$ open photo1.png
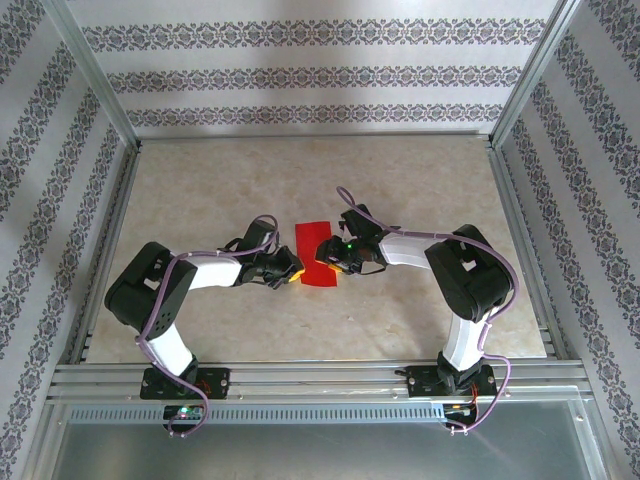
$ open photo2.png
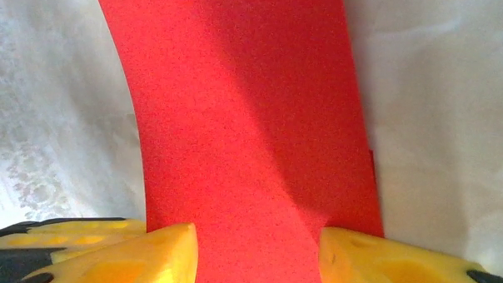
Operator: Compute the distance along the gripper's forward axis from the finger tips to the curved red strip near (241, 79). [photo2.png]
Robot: ~1.8 cm
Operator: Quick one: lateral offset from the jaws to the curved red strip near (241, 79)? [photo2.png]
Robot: left: 0.8 cm
